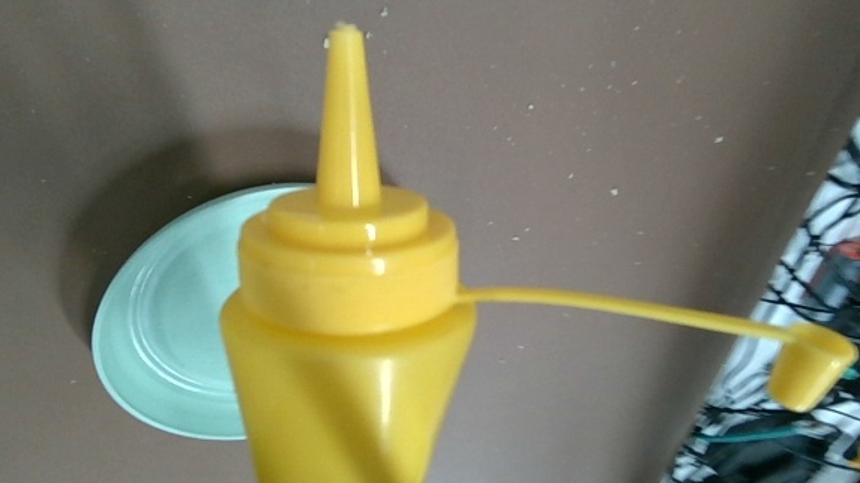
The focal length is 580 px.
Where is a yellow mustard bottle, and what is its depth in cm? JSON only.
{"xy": [348, 327], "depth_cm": 9.0}
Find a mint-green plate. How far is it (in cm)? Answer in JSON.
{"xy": [155, 342], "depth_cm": 33.1}
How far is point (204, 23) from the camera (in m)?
0.244
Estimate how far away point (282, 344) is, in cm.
8.9
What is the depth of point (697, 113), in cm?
39.2
